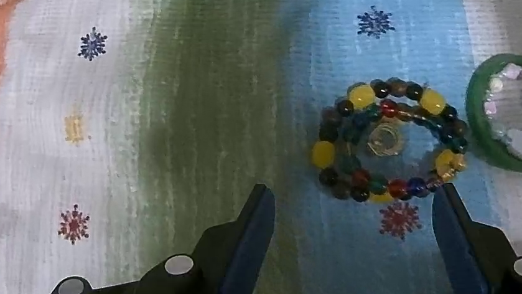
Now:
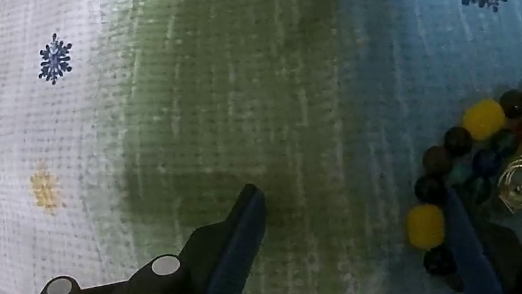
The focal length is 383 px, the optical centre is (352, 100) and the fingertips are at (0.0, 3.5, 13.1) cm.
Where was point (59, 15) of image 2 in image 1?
[98, 15]
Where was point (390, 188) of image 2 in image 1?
[302, 131]
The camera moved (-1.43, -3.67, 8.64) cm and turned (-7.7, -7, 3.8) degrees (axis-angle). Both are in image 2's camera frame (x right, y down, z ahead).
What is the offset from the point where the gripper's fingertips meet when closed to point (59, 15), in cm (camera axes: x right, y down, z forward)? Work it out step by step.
Match in image 1: (98, 15)
Lens distortion: large, but it mostly cancels out here
Without the rotation = (98, 15) rotated by (7.7, 7, -3.8) degrees = (147, -18)
Shift in x = 147 - 59 = 88 px
Pixels from centre = 147 - 352 = -205 px
Depth = (focal length * move right - pixels from centre * move ahead) / shift = (383 * (-1.43) - (-205) * 8.64) / 88 = (-547.69 - (-1771.2)) / 88 = 1223.51 / 88 = 13.9 cm
Right of the camera ~ -13.9 cm
Down from the camera ~ -4.0 cm
Offset = (right, down, depth) - fingertips = (-13.9, -4.0, 13.9) - (0.0, 3.5, 13.1) = (-13.9, -7.5, 0.8) cm
Between the fingers? no
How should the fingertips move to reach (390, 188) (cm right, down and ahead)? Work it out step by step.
Match in image 1: (302, 131)
Lens distortion: small
Without the rotation = (302, 131) rotated by (7.7, 7, -3.8) degrees = (350, 81)
Shift in y = 81 - 188 = -107 px
Pixels from centre = 81 - 100 = -19 px
Depth = (focal length * move down - pixels from centre * move ahead) / shift = (383 * (-3.67) - (-19) * 8.64) / (-107) = (-1405.61 - (-164.16)) / (-107) = -1241.45 / (-107) = 11.6 cm
Right of the camera = (x - centre x) * depth / focal length = (390 - 352) * 11.6 / 383 = 1.2 cm
Down from the camera = (y - centre y) * depth / focal length = (188 - 100) * 11.6 / 383 = 2.7 cm
Offset = (right, down, depth) - fingertips = (1.2, 2.7, 11.6) - (0.0, 3.5, 13.1) = (1.2, -0.8, -1.5) cm
Between the fingers? maybe
